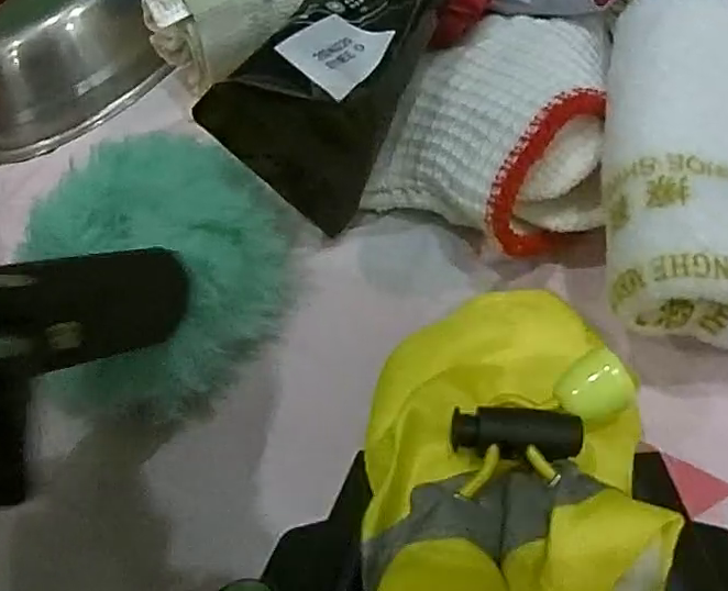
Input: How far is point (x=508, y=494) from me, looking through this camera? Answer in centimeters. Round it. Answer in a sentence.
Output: Point (x=508, y=494) lies at roughly 9 centimeters from the camera.
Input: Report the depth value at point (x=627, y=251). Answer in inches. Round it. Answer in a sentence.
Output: Point (x=627, y=251) has a depth from the camera of 4 inches.
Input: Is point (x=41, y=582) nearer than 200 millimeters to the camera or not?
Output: yes
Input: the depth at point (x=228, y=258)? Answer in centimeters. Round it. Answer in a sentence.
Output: Point (x=228, y=258) lies at roughly 15 centimeters from the camera.
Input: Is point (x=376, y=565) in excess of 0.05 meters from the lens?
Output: yes
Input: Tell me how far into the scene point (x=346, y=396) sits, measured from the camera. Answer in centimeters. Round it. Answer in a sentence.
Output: From where the picture was taken, point (x=346, y=396) is about 15 centimeters away.
